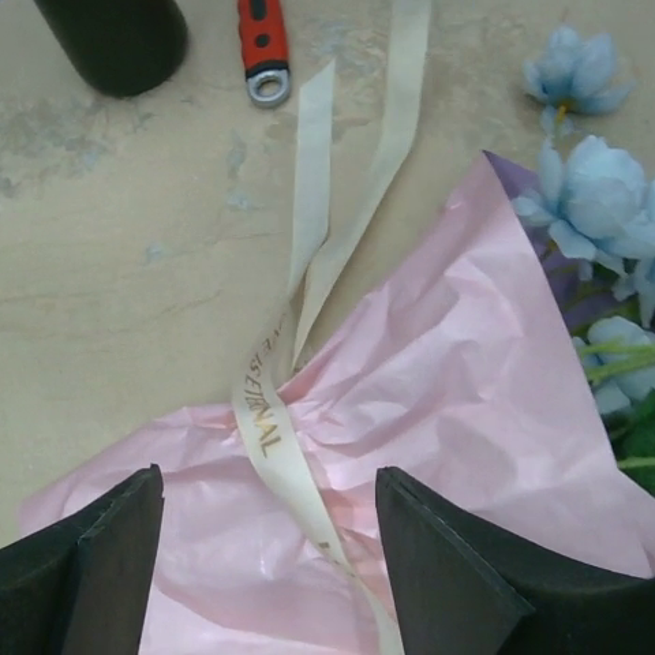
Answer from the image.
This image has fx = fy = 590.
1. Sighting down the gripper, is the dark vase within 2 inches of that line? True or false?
false
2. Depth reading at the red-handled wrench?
~17.6 inches
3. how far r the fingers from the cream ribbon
~10.1 inches
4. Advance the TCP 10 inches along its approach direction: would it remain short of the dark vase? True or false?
true
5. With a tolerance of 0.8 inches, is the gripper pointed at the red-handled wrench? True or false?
true
